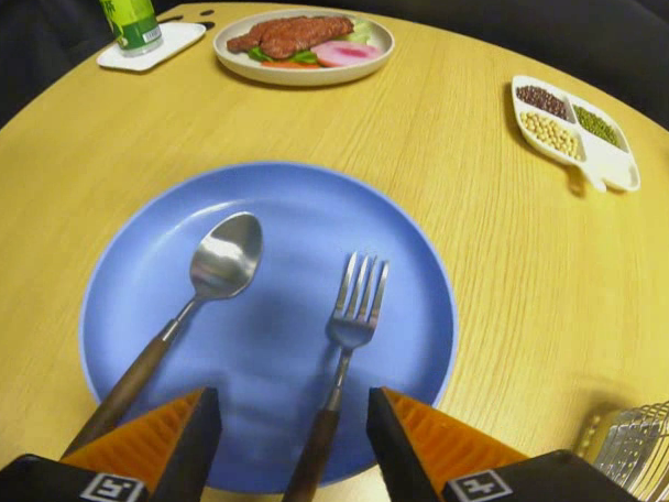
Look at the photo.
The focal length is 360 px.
Locate a spoon and estimate the distance from the camera (mm).
column 185, row 315, 189 mm
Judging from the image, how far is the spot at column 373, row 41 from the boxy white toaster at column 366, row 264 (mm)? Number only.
No boxy white toaster visible.
How far back from the lens is the blue plate at column 267, row 326 (mm)? Number only.
196
